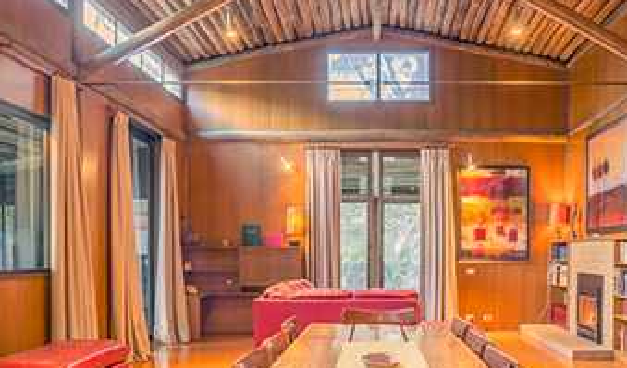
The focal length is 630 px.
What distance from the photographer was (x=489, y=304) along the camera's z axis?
954 cm

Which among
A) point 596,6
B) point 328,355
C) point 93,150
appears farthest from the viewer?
point 596,6

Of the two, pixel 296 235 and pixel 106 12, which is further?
pixel 296 235

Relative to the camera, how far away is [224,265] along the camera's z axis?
381 inches

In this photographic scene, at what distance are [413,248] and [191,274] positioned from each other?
3519mm

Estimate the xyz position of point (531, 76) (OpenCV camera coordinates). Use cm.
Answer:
(336, -160, 999)

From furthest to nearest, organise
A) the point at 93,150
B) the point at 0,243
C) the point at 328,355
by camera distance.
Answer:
the point at 93,150 > the point at 0,243 > the point at 328,355

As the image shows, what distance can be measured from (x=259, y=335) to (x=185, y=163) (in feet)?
13.6

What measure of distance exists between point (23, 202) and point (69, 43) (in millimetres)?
1757

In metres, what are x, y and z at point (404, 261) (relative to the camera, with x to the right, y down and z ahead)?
(1.43, 1.27, 9.90)

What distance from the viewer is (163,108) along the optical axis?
9013mm

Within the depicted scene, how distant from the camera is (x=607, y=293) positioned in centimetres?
715

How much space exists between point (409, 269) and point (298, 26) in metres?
4.05

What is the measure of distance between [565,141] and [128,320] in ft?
22.6

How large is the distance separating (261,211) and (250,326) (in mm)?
1817

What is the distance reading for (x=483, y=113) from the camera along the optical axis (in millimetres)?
9888

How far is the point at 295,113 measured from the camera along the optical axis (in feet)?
33.0

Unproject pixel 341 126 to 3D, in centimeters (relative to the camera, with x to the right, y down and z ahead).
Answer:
(43, -85, 1001)

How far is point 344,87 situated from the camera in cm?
1009

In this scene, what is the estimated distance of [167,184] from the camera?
8.82m

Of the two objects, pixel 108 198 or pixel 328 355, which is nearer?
pixel 328 355

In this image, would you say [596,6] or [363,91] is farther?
[363,91]

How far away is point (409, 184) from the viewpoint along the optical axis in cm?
1012
